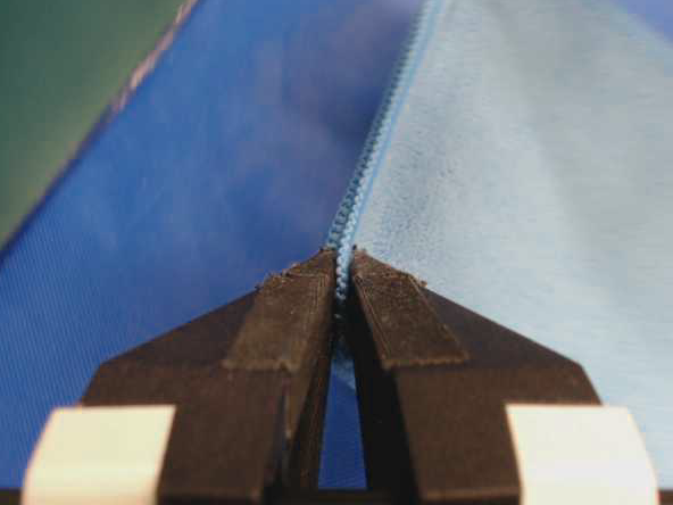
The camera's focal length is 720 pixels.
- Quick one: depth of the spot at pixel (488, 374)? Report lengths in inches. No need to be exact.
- 4 in
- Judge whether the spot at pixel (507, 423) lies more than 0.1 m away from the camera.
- nope
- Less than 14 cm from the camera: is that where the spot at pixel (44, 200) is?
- nope
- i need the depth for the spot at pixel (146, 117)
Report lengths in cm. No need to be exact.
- 28 cm
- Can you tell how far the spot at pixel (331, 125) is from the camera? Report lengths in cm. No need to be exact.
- 27 cm
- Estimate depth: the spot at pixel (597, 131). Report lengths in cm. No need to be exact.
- 25 cm
